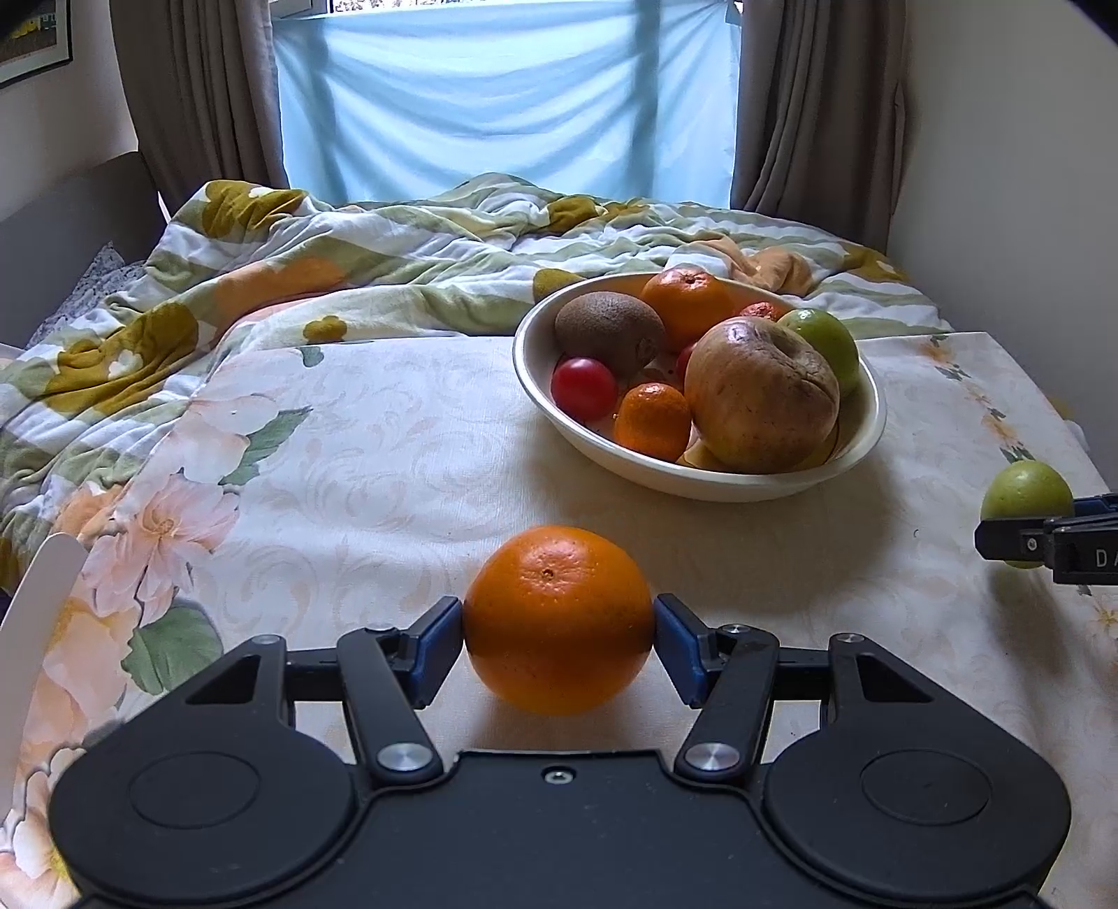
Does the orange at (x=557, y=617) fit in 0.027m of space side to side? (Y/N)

N

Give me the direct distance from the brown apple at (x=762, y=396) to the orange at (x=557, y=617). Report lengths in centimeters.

12.0

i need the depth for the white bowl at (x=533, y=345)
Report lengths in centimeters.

26.1

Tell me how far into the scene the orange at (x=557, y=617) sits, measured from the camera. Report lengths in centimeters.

12.6

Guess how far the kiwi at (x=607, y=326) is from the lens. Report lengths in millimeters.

255

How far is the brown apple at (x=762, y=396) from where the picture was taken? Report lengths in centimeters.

18.7

